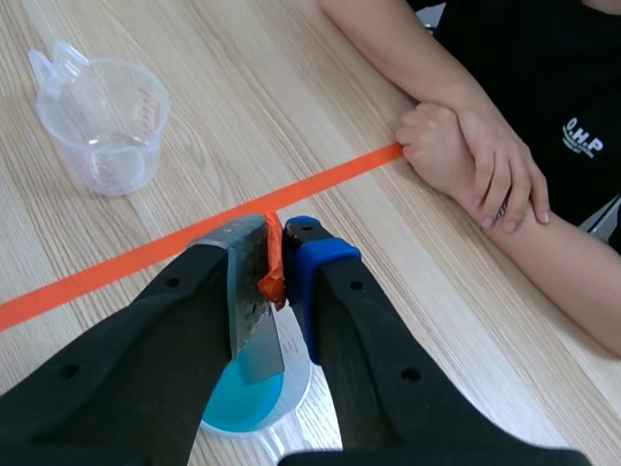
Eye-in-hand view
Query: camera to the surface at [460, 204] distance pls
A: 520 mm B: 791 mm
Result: A: 520 mm
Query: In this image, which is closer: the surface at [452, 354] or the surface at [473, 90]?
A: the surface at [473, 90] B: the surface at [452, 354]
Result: B: the surface at [452, 354]
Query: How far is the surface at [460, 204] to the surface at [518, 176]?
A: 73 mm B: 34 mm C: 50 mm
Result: A: 73 mm
